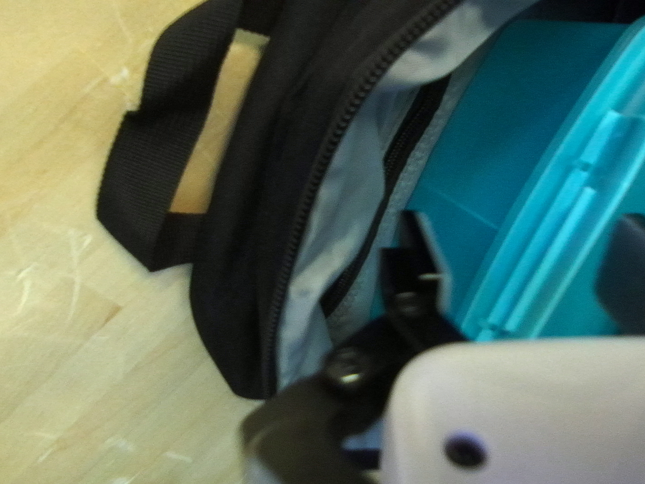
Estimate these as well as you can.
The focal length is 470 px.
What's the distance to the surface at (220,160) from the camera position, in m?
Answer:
0.195 m
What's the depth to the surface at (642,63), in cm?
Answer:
15.2 cm
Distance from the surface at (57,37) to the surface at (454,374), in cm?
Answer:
15.7 cm
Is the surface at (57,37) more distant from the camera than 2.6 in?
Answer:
yes
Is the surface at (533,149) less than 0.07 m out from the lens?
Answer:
no
